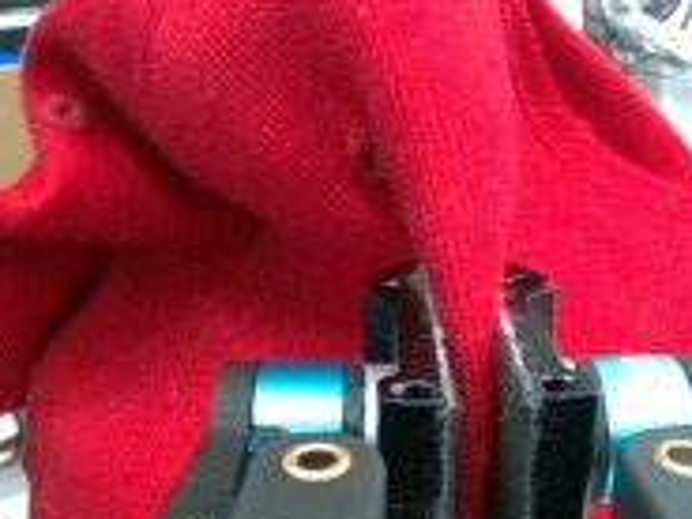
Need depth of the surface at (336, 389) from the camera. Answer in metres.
Roughly 0.086 m.

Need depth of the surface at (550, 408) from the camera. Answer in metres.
Roughly 0.078 m.

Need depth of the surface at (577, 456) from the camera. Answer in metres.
Roughly 0.080 m.

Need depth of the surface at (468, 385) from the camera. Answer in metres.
Roughly 0.091 m.

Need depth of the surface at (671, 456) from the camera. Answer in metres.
Roughly 0.071 m.

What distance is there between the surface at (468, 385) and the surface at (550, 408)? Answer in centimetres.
Roughly 1.5 cm.

